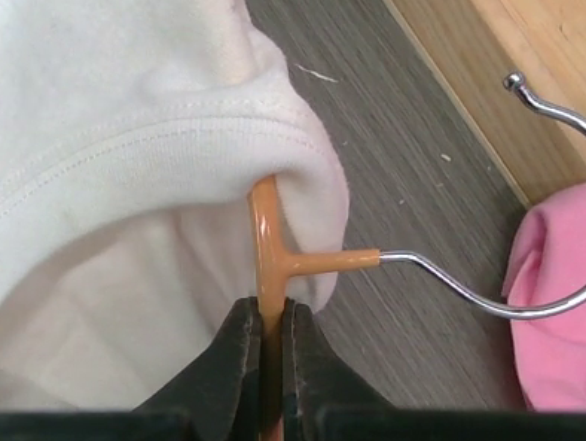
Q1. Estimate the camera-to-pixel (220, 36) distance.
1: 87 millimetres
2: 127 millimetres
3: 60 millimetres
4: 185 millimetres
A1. 2

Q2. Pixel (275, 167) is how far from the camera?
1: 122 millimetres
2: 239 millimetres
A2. 1

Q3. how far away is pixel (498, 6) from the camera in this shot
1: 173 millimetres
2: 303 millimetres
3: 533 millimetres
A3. 2

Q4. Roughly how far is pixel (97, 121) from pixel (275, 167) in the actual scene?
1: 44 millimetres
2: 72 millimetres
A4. 1

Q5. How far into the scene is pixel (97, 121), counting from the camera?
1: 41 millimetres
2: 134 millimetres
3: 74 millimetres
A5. 2

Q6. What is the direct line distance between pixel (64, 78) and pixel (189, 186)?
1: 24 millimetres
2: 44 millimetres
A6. 2

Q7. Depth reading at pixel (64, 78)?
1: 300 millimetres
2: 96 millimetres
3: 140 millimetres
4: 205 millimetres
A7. 3

